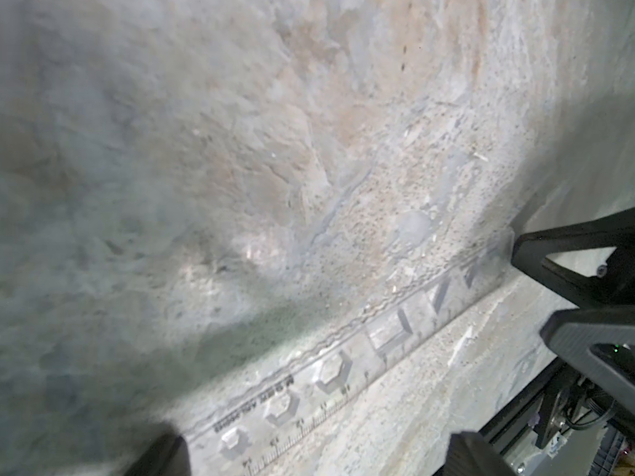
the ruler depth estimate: 4.4 in.
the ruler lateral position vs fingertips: 0.8 in to the left.
